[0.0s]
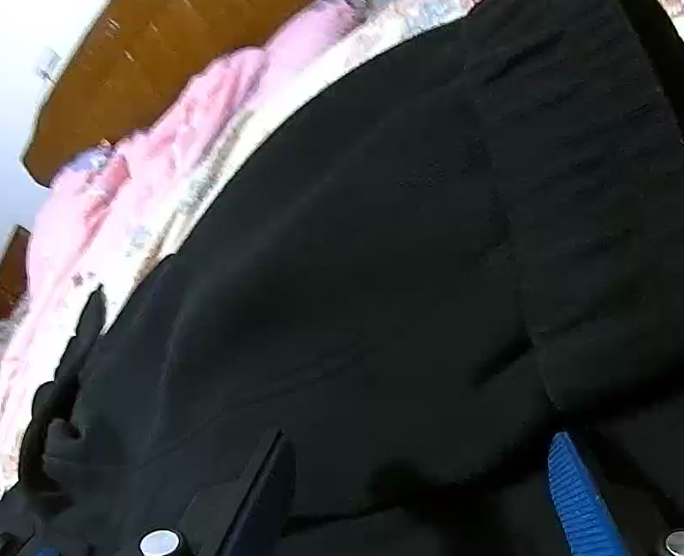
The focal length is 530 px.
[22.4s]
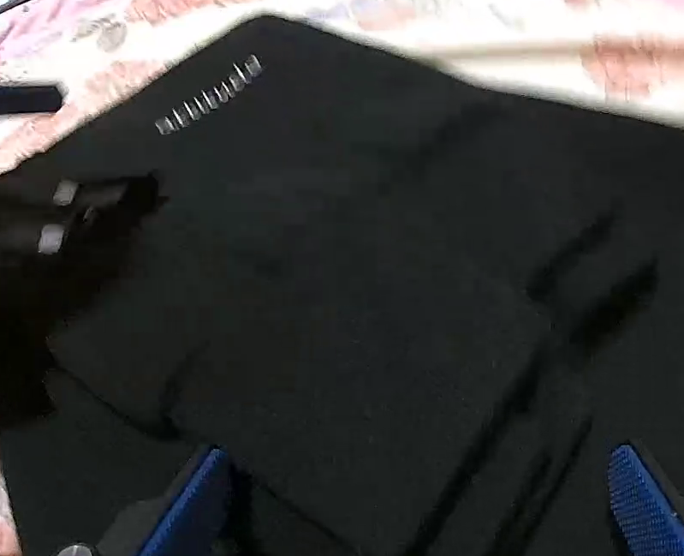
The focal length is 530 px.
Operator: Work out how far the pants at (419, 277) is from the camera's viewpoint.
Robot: Approximately 0.13 m.
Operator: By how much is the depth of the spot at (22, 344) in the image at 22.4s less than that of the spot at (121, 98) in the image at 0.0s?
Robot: 1.77 m.
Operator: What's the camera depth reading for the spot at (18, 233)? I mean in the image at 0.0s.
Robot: Approximately 2.80 m.
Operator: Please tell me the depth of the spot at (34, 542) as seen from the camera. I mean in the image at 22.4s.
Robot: Approximately 0.12 m.
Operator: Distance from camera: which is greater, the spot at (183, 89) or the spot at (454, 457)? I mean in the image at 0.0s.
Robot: The spot at (183, 89).
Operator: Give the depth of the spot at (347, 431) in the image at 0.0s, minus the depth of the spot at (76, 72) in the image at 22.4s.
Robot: -0.25 m.
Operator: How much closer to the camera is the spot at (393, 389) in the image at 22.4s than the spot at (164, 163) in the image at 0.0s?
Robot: 1.19 m.
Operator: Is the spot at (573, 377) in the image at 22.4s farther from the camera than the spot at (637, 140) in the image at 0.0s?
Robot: Yes.
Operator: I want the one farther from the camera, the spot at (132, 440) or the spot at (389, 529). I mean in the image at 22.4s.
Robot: The spot at (132, 440).
